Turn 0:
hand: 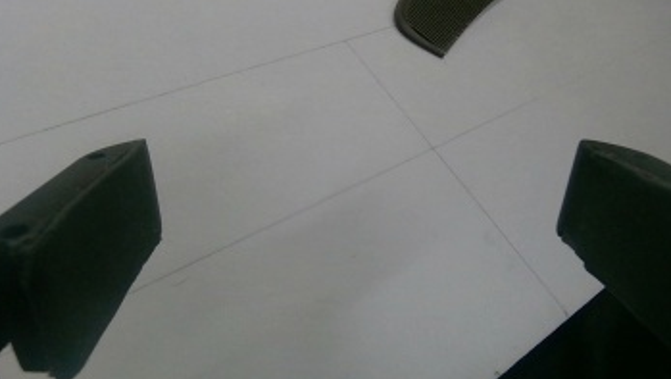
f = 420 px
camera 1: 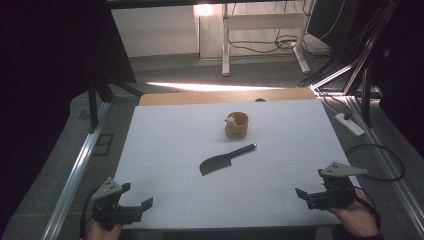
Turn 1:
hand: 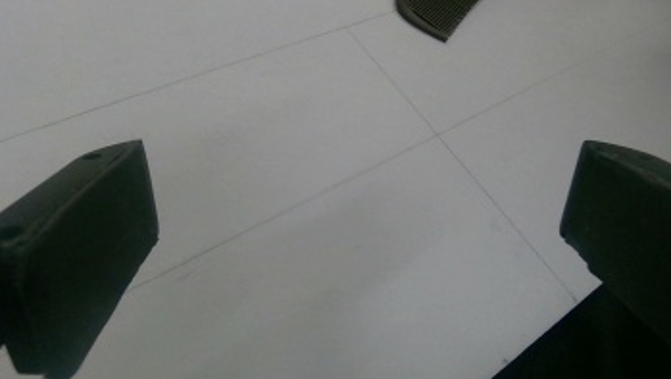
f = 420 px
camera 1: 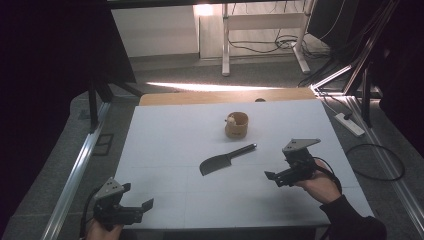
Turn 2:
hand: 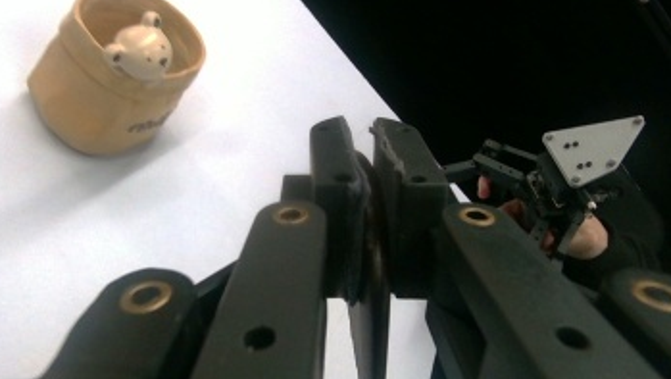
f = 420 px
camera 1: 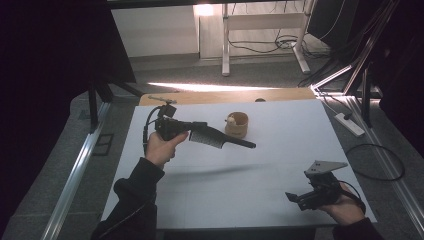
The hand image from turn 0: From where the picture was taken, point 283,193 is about 20.3 cm away.
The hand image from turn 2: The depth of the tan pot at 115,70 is 21.1 cm.
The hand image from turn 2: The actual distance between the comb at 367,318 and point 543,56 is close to 122.6 cm.
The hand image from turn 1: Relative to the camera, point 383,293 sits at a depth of 18.3 cm.
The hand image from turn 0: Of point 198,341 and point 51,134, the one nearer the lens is point 198,341.
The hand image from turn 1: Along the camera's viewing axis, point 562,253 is 20.8 cm out.
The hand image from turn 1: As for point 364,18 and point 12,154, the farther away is point 364,18.
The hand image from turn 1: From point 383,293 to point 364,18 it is 17.8 cm.
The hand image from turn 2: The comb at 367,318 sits 9.4 cm from the camera.
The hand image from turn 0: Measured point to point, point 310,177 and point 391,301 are 7.1 cm apart.
